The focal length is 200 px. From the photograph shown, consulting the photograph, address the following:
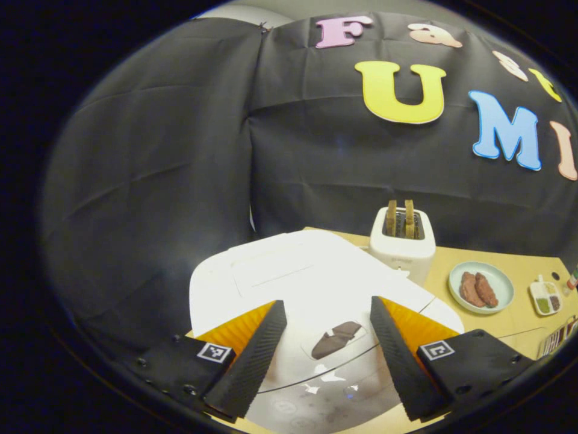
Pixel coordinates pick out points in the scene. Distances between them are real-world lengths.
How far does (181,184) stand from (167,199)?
81mm

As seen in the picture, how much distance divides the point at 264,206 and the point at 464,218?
847 millimetres

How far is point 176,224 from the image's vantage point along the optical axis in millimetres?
658

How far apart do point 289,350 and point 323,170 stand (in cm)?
66.0

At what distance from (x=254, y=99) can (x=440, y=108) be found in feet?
2.386

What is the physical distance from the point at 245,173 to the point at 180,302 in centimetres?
72.7

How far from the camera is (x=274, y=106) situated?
664 mm

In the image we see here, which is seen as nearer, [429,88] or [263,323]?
[263,323]

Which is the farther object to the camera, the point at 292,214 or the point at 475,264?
the point at 292,214

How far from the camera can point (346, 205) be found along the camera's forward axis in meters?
0.697

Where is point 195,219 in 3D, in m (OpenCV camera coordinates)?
(-0.379, 0.011, 0.716)

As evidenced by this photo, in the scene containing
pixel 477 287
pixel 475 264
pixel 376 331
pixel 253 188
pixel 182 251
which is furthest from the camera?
pixel 253 188

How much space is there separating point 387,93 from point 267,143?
51.3cm

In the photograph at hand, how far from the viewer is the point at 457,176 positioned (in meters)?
0.443

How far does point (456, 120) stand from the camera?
1.206 feet

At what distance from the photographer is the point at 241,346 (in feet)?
0.259

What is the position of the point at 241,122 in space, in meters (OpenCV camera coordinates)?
(-0.228, -0.468, 0.746)

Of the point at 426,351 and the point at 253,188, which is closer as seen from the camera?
the point at 426,351

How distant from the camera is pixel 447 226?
0.528 metres

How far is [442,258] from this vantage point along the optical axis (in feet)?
1.434

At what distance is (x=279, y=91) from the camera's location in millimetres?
626

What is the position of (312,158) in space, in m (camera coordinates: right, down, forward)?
(0.080, -0.248, 0.682)

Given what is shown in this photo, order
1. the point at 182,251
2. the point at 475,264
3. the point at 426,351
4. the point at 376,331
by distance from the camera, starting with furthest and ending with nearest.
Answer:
the point at 182,251, the point at 475,264, the point at 376,331, the point at 426,351
